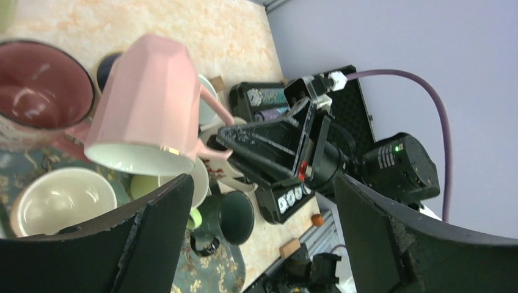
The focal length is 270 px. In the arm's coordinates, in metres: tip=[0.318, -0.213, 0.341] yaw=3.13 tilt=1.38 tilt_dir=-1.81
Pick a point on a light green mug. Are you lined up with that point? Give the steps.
Light green mug: pixel (145, 183)
Where the gripper would land if lowered straight down: (75, 222)
Gap right in the image ≈ 0.050 m
Gap up in the image ≈ 0.052 m
Image right, in the arm's axes = (cos(yaw), sin(yaw)) = (cos(3.13), sin(3.13)) = (-1.000, 0.012)
Image up, in the arm's axes = (-sin(yaw), cos(yaw)) = (-0.012, -1.000)
Move = gap right × image right + gap up × image up = 0.050 × (-1.000, 0.012) + 0.052 × (-0.012, -1.000) = (-0.051, -0.051) m
Goal = tip + move = (0.318, -0.213) + (-0.051, -0.051) = (0.267, -0.264) m
Length of the move = √((-0.051)² + (-0.051)²) = 0.072 m
Lined up (within 0.02 m)? 0.072 ≥ 0.02, so no
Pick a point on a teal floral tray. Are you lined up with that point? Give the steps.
Teal floral tray: pixel (212, 274)
Where the gripper would land if lowered straight down: (75, 222)
Gap right in the image ≈ 0.243 m
Gap up in the image ≈ -0.070 m
Image right, in the arm's axes = (cos(yaw), sin(yaw)) = (cos(3.13), sin(3.13)) = (-1.000, 0.012)
Image up, in the arm's axes = (-sin(yaw), cos(yaw)) = (-0.012, -1.000)
Move = gap right × image right + gap up × image up = 0.243 × (-1.000, 0.012) + (-0.070) × (-0.012, -1.000) = (-0.242, 0.073) m
Goal = tip + move = (0.318, -0.213) + (-0.242, 0.073) = (0.076, -0.140) m
Length of the move = √((-0.242)² + 0.073²) = 0.253 m
Lined up (within 0.02 m)? 0.253 ≥ 0.02, so no
